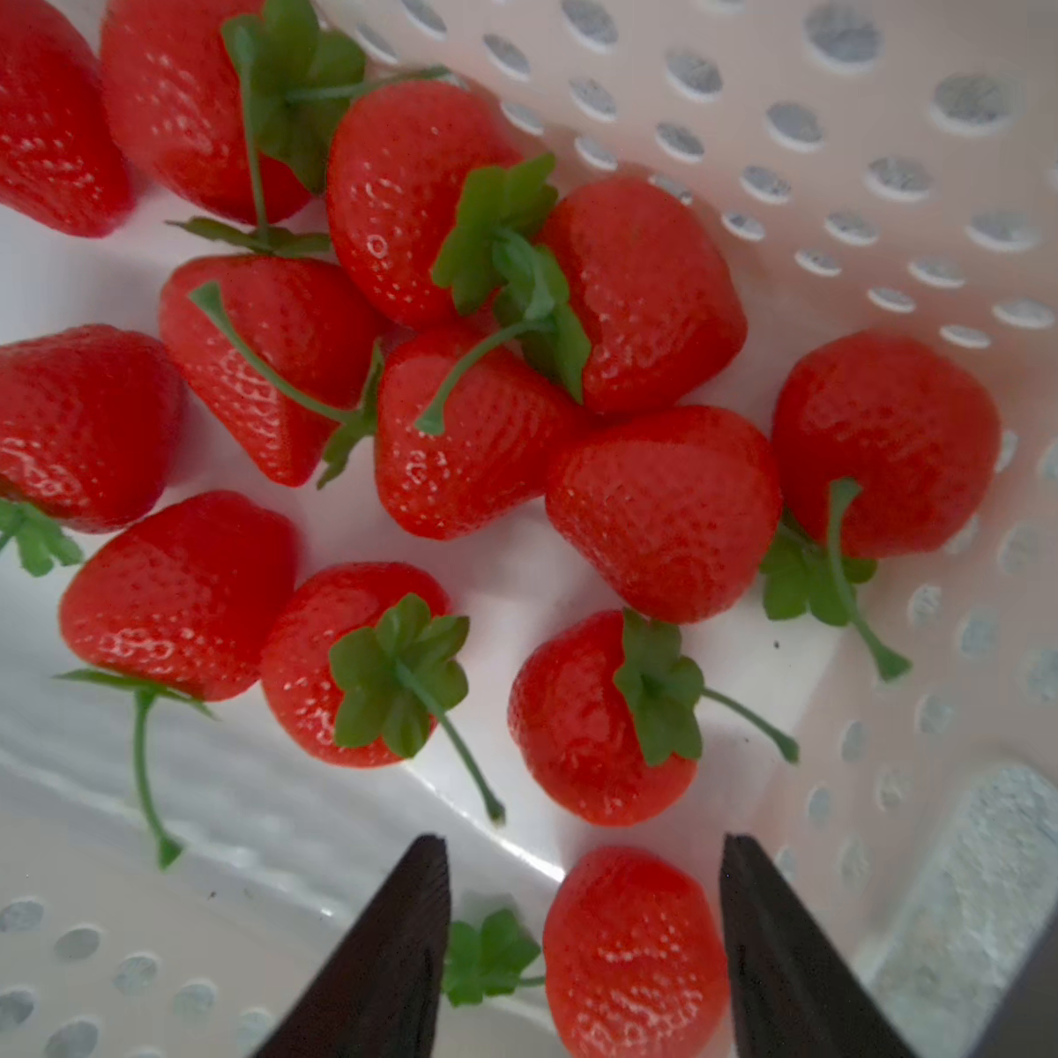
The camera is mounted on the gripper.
The red strawberry at 300,314 width?
Answer: Around 3.4 cm.
What's the camera depth reading for the red strawberry at 300,314?
Answer: Around 10.9 cm.
